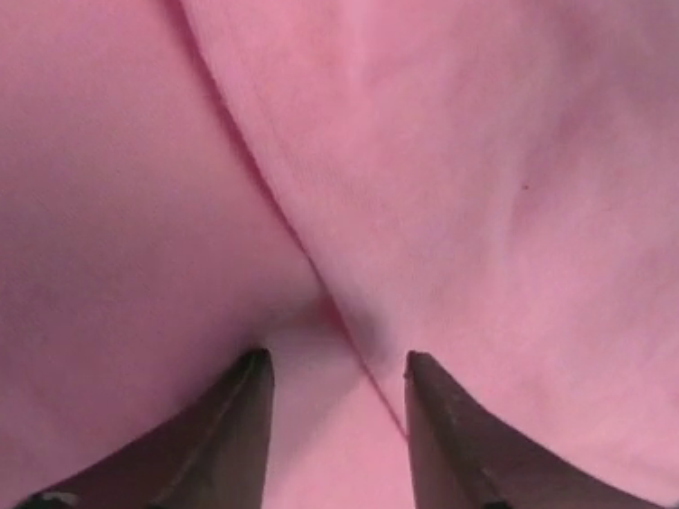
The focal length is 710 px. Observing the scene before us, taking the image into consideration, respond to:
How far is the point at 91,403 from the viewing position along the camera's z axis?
132mm

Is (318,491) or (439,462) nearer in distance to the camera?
(439,462)

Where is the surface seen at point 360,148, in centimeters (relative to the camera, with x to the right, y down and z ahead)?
(0.4, -2.0, 14.0)

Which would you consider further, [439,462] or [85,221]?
[85,221]

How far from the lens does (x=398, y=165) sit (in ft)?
0.480

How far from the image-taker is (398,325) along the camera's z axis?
16.2 cm

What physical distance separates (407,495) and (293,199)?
0.095m

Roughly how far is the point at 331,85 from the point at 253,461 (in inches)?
2.76

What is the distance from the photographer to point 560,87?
160 mm

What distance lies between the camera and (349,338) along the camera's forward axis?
0.158m

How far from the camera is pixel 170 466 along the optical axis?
0.084 m

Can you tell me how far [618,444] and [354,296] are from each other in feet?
0.404

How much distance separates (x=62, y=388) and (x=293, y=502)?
64mm

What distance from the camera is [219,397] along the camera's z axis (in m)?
0.113

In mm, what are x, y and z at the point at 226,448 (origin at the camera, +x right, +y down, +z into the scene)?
(-16, 28, 99)

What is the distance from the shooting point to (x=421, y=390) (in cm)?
11.9

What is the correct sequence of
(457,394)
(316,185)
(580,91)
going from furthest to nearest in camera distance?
(580,91)
(316,185)
(457,394)

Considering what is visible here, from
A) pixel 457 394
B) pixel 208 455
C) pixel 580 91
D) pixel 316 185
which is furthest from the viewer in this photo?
pixel 580 91

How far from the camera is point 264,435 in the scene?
5.43 inches

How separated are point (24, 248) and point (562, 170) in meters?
0.121

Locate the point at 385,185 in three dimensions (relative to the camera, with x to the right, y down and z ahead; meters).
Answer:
(0.009, -0.014, 0.146)

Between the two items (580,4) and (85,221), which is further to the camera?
(580,4)

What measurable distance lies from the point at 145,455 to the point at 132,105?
5.9 centimetres
